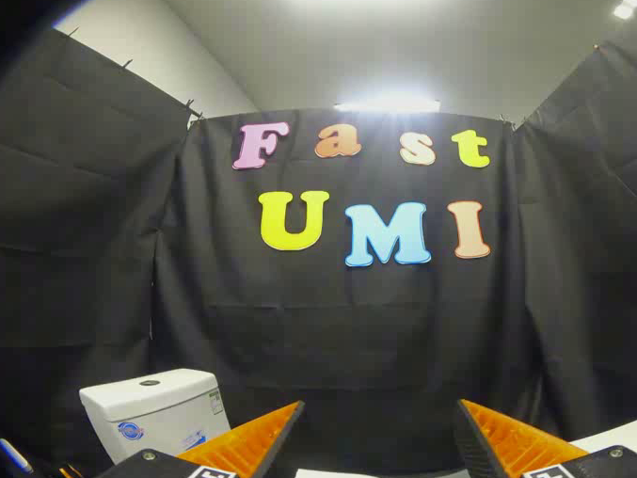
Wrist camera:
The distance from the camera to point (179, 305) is 1.27 meters.
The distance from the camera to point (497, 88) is 2.52 meters.
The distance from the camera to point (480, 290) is 1.11 meters.
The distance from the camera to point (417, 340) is 1.08 meters.
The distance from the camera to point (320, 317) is 1.19 meters.
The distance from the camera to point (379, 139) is 1.56 meters.
